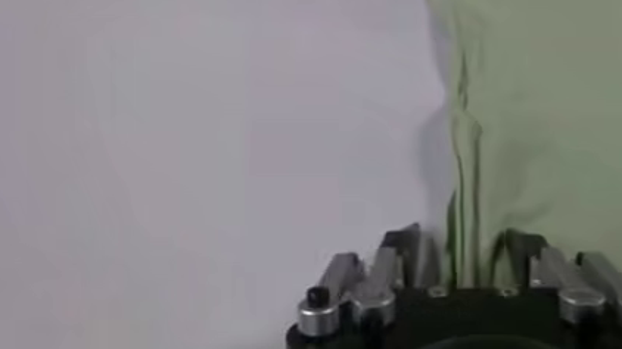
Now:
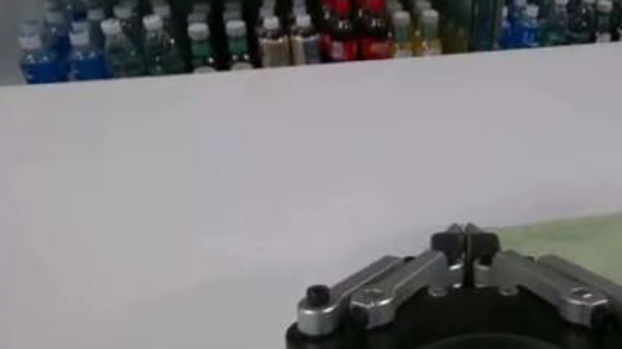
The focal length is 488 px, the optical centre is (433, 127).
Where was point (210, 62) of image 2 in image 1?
out of view
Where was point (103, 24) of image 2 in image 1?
out of view
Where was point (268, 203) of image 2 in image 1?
out of view
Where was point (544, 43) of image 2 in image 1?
out of view
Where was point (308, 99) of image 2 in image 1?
out of view
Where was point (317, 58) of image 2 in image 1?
out of view
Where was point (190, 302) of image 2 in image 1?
out of view
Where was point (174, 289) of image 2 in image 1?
out of view
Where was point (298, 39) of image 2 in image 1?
out of view
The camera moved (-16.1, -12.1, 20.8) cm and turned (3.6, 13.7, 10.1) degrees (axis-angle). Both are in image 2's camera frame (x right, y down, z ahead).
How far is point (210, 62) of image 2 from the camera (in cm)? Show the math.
Match in image 1: out of view, so can't triangulate
Estimated depth ≈ 101.4 cm
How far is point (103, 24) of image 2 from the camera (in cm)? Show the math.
Match in image 1: out of view, so can't triangulate
Estimated depth ≈ 91.7 cm
